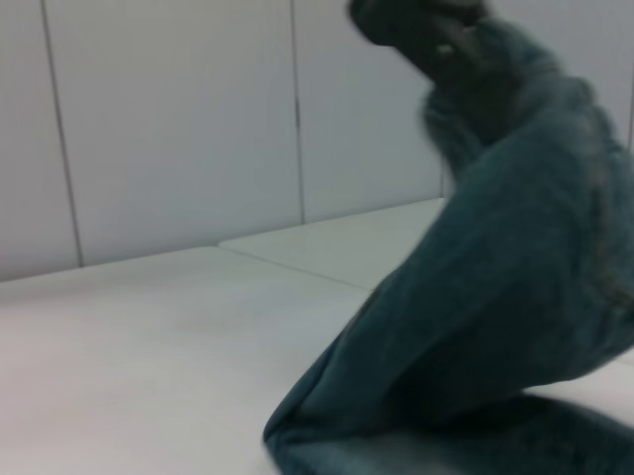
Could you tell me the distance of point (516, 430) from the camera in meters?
0.377

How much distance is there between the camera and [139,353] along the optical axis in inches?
21.11

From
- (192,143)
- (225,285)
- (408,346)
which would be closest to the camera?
(408,346)

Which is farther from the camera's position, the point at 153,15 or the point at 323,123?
the point at 323,123

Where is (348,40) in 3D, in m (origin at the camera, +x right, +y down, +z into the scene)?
(0.046, -0.371, 1.122)

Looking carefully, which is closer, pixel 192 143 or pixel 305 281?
pixel 305 281

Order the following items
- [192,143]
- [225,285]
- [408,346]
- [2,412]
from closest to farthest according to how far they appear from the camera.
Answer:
1. [408,346]
2. [2,412]
3. [225,285]
4. [192,143]

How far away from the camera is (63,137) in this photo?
32.41 inches

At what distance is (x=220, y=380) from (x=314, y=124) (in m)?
0.705

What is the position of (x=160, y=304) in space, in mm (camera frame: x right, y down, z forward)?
(-182, 73, 675)

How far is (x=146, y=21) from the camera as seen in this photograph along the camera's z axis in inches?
34.38

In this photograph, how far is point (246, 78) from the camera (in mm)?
992

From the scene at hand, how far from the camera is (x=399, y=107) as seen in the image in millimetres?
1240

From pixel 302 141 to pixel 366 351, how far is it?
0.775 metres

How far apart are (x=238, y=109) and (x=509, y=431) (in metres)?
0.745

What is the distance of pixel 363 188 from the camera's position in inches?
47.41

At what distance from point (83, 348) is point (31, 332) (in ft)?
0.280

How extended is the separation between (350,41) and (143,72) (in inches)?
16.45

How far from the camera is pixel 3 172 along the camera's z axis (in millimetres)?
782

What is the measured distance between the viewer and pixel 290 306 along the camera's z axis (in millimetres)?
650

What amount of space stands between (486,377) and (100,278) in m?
0.588

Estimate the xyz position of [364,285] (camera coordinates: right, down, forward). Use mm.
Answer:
(49, 56, 721)

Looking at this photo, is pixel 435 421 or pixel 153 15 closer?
pixel 435 421
